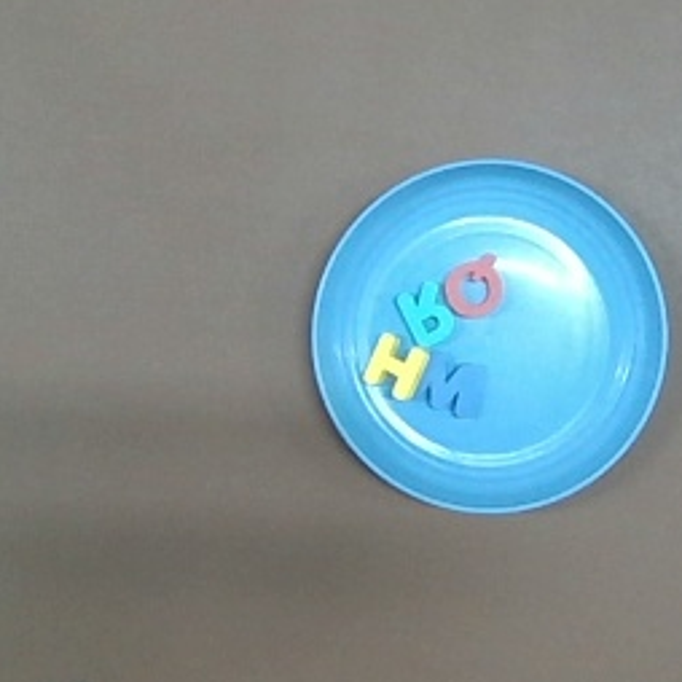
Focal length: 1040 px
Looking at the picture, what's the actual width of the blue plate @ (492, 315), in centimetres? 19.7 centimetres
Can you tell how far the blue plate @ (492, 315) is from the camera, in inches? 23.4 inches
